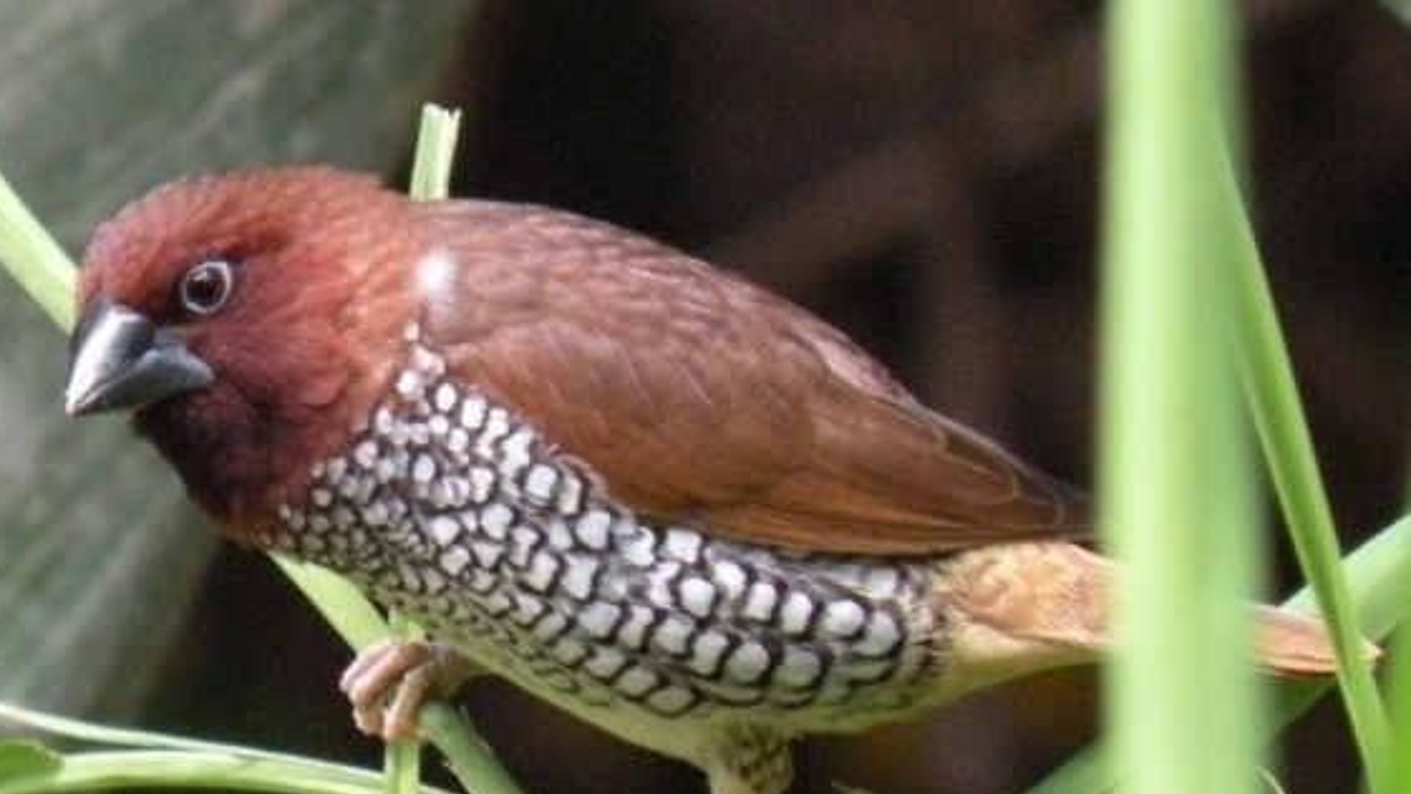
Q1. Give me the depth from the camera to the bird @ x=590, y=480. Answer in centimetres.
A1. 31.9

